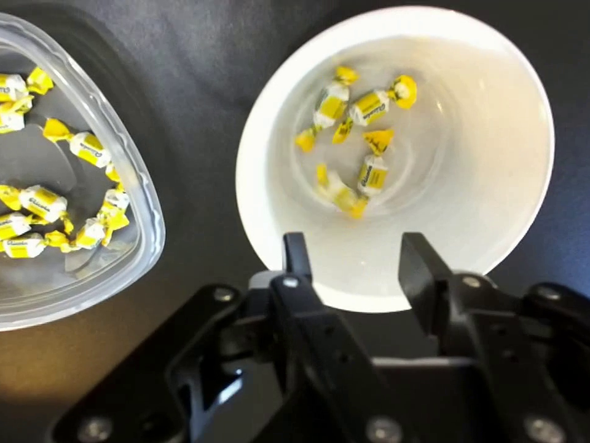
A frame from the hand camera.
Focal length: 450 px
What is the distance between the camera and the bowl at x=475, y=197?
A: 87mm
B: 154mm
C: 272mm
C
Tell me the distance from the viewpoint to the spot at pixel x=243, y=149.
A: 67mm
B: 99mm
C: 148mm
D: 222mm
D
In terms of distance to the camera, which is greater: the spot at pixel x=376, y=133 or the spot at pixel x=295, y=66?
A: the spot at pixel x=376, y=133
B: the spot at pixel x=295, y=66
A
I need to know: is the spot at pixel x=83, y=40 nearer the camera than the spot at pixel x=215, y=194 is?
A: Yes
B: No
A
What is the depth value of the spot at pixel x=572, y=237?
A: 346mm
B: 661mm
A
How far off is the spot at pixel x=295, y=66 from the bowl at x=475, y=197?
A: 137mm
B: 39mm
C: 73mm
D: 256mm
A
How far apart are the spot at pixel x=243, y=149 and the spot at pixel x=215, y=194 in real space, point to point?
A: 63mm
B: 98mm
B
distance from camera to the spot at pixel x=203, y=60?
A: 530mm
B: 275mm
B
